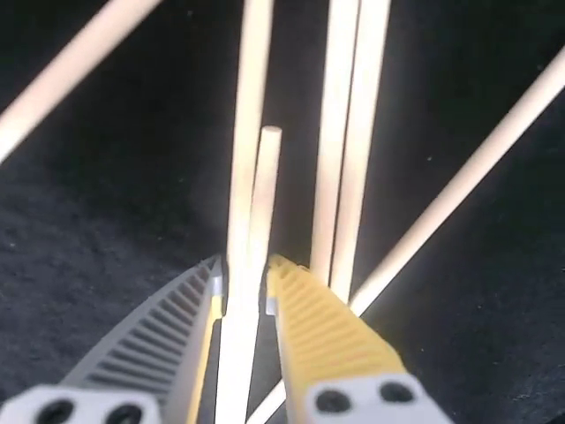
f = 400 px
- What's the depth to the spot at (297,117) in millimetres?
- 100 mm
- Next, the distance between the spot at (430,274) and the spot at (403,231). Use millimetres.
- 20 mm
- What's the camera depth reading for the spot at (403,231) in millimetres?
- 119 mm
